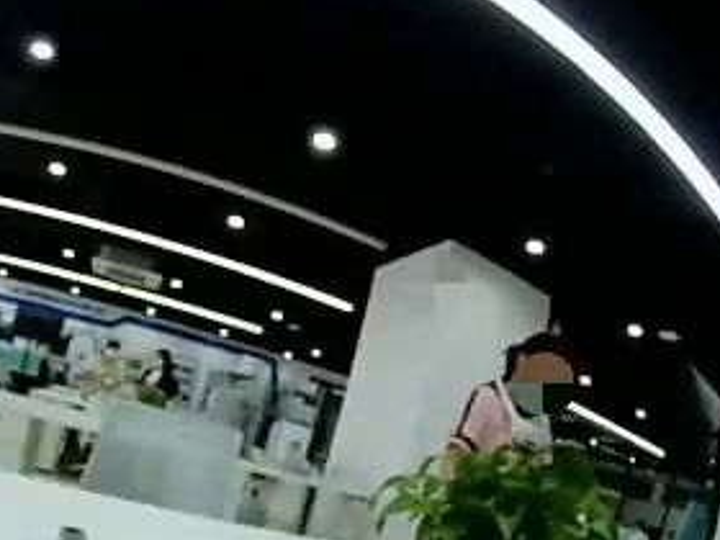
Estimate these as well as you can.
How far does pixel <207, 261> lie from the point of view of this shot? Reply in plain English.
Pixel <207, 261> lies at roughly 17.0 ft from the camera.
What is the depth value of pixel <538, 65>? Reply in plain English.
From where the picture was taken, pixel <538, 65> is about 7.9 ft away.
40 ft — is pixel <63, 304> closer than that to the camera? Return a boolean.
True
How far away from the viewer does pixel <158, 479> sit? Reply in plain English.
The range from the camera to pixel <158, 479> is 5.1 ft.
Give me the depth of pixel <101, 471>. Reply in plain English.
The estimated depth of pixel <101, 471> from the camera is 4.7 ft.
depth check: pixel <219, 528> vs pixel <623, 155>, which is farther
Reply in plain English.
Comparing pixel <219, 528> with pixel <623, 155>, the object at greater depth is pixel <623, 155>.
